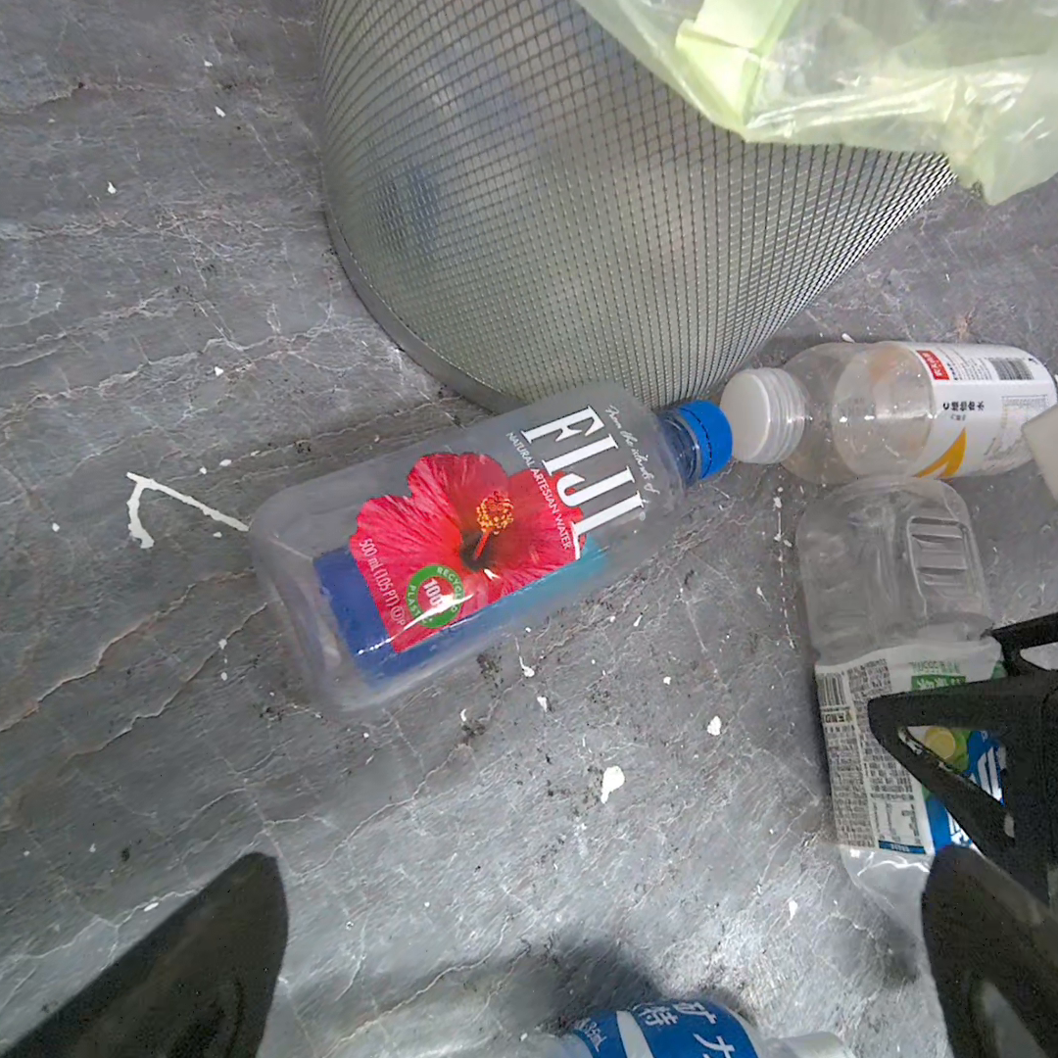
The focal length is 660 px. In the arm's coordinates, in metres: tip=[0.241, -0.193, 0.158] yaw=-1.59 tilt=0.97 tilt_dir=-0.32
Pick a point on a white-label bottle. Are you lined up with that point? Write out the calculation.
White-label bottle: at (866, 409)
Going straight down, the gripper lands at: (429, 877)
Offset right in the picture ≈ 0.172 m
Offset up in the picture ≈ 0.181 m
Picture right, in the arm's axes = (cos(yaw), sin(yaw)) = (cos(-1.59), sin(-1.59)) = (-0.019, -1.000)
Picture up, in the arm's axes = (-sin(yaw), cos(yaw)) = (1.000, -0.019)
Move = offset right × picture right + offset up × picture up = 0.172 × (-0.019, -1.000) + 0.181 × (1.000, -0.019) = (0.178, -0.175) m
Target = tip + move = (0.241, -0.193) + (0.178, -0.175) = (0.419, -0.368) m
Distance to move = √(0.178² + (-0.175)²) = 0.250 m
Lined up (within 0.02 m)? 0.250 ≥ 0.02, so no
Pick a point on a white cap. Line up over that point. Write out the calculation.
White cap: at (761, 401)
Going straight down, the gripper lands at: (429, 877)
Offset right in the picture ≈ 0.115 m
Offset up in the picture ≈ 0.173 m
Picture right, in the arm's axes = (cos(yaw), sin(yaw)) = (cos(-1.59), sin(-1.59)) = (-0.019, -1.000)
Picture up, in the arm's axes = (-sin(yaw), cos(yaw)) = (1.000, -0.019)
Move = offset right × picture right + offset up × picture up = 0.115 × (-0.019, -1.000) + 0.173 × (1.000, -0.019) = (0.171, -0.118) m
Target = tip + move = (0.241, -0.193) + (0.171, -0.118) = (0.412, -0.311) m
Distance to move = √(0.171² + (-0.118)²) = 0.208 m
Lined up before moving (within 0.02 m)? 0.208 ≥ 0.02, so no
